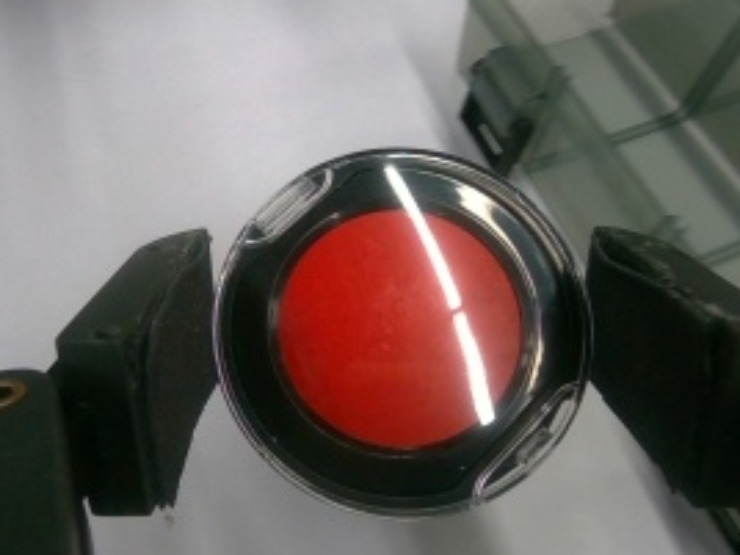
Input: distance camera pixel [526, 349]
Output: 0.086 m
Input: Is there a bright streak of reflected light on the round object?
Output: Yes, a bright streak of light reflects off its surface.
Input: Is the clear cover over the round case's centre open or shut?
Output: Shut
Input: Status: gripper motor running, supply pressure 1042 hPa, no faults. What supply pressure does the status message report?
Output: The reported supply pressure is 1042 hPa.
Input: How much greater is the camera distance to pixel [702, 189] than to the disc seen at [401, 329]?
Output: 0.102 m
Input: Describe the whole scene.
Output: A round black case with a clear rim and a red centre sits between two dark gripper fingers. Behind it is a plain pale surface, with a clear, glass-like structure at the upper right.
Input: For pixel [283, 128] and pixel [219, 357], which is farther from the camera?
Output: pixel [283, 128]
